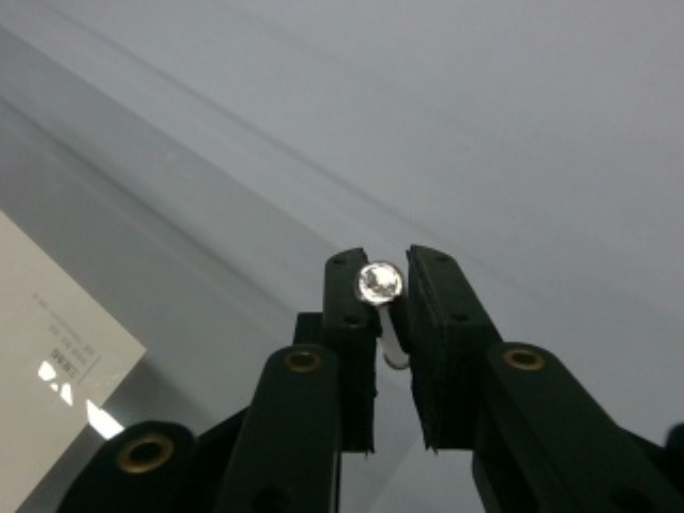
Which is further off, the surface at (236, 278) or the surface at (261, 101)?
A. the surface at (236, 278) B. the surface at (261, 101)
B. the surface at (261, 101)
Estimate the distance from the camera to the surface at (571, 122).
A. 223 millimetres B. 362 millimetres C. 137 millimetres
A. 223 millimetres
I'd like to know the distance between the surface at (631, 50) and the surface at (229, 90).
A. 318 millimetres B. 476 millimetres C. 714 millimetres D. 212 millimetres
D. 212 millimetres
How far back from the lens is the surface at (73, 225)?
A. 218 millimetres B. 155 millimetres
A. 218 millimetres
